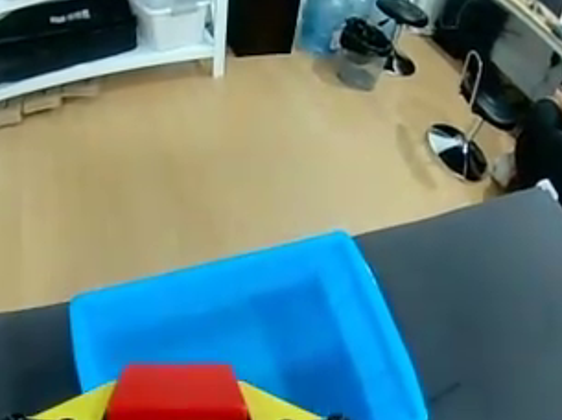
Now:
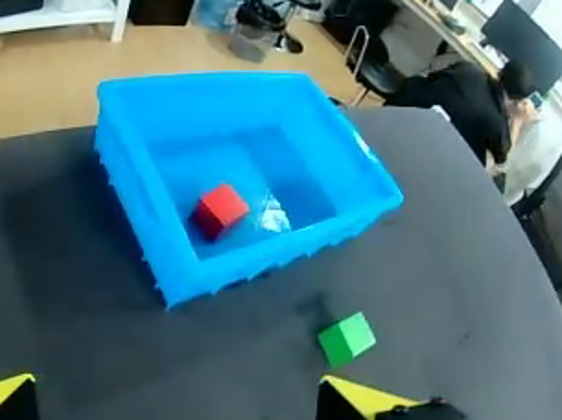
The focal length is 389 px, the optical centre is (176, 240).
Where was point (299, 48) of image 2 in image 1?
[411, 69]
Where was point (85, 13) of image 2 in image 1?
[182, 50]
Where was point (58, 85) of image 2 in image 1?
[158, 130]
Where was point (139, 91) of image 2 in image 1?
[120, 300]
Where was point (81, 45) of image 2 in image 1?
[183, 83]
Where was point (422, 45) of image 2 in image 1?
[536, 54]
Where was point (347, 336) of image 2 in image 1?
out of view
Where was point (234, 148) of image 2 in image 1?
[254, 324]
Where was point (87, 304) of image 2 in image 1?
out of view
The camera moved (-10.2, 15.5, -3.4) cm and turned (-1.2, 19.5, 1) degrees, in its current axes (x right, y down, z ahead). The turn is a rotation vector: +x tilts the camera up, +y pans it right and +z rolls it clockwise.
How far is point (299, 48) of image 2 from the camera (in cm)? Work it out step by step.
Same point in image 1: (411, 69)
Lens distortion: too large to triangulate
Depth ≈ 209.7 cm
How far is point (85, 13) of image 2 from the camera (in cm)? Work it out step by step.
Same point in image 1: (182, 50)
Lens distortion: too large to triangulate
Depth ≈ 146.4 cm
